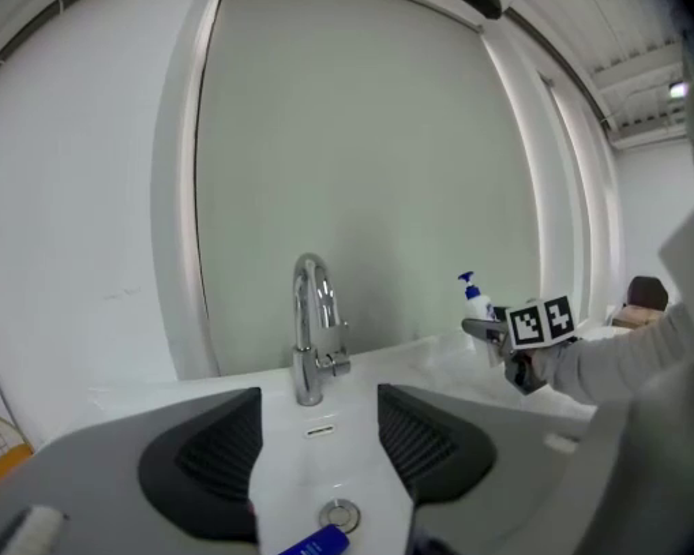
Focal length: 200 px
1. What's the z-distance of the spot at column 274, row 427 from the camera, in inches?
around 10.3 inches
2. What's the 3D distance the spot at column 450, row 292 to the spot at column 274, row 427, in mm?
around 659 millimeters
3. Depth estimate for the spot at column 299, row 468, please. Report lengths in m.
around 0.253 meters
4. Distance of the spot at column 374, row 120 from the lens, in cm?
around 57.2 centimeters
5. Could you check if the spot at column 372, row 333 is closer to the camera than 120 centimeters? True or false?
true
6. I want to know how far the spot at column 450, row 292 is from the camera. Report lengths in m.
around 0.687 meters
